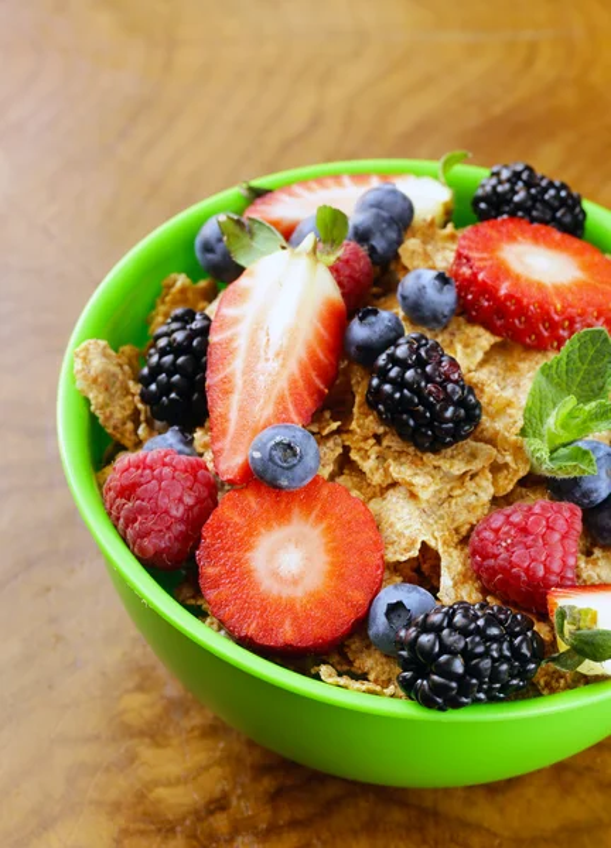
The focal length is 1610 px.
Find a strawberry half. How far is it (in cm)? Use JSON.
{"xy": [272, 354], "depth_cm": 31.9}
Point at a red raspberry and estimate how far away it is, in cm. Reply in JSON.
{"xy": [160, 505], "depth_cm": 30.6}
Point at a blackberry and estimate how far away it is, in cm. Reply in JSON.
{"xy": [467, 655], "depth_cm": 27.7}
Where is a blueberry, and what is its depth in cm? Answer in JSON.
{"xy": [396, 614], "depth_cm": 29.5}
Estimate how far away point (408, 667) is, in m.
0.285
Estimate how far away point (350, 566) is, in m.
0.303
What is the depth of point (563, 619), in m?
0.285
